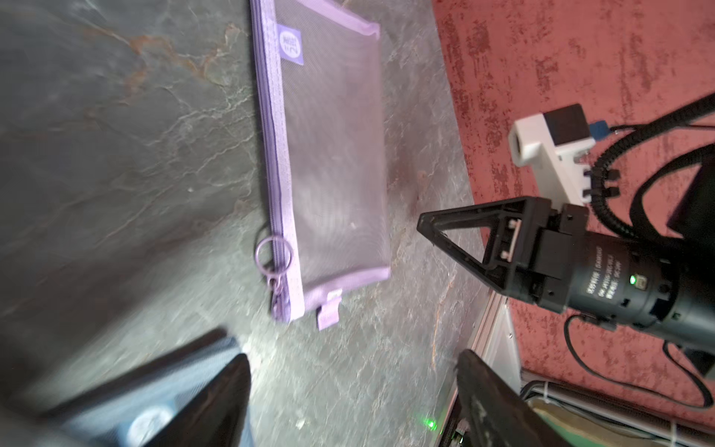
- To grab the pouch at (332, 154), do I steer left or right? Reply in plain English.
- Left, I think.
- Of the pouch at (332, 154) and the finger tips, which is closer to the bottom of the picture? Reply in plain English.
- The finger tips are closer to the bottom edge than the pouch at (332, 154).
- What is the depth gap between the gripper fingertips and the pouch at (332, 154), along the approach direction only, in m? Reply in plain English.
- 0.141 meters forward.
